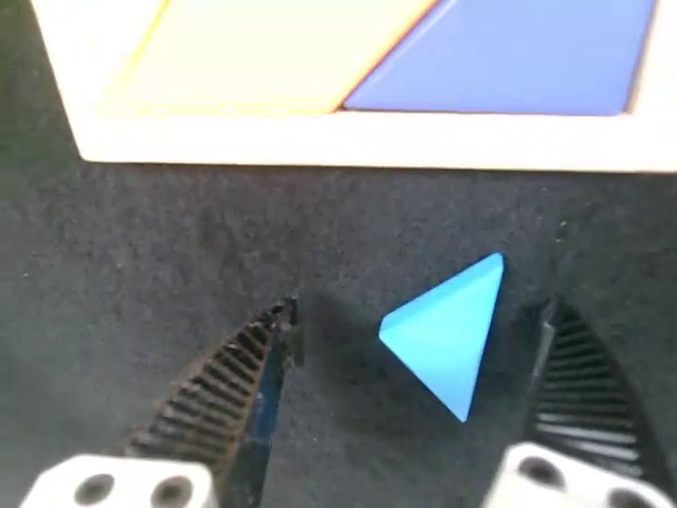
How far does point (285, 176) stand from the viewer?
113 millimetres

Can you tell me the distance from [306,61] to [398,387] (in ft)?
0.307

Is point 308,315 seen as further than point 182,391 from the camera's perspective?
Yes

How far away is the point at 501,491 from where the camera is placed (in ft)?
0.235

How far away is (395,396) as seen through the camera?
14.3 cm

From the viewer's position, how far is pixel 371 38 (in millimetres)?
89

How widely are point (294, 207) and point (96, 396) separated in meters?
0.106

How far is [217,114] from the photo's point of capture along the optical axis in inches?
4.01

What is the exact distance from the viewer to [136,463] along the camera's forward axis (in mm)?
77

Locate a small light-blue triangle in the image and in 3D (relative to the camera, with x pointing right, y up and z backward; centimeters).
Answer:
(451,332), at (2.9, -2.1, -11.9)

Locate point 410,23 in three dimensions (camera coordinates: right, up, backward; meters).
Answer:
(0.014, 0.040, -0.087)

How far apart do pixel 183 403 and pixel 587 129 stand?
0.092 m

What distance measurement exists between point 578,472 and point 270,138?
0.082 m

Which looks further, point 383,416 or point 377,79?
point 383,416

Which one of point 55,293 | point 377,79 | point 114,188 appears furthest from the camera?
point 55,293

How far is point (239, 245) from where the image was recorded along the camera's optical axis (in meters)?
0.124

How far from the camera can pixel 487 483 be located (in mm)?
155

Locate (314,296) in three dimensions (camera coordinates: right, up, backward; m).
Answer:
(-0.005, -0.013, -0.129)
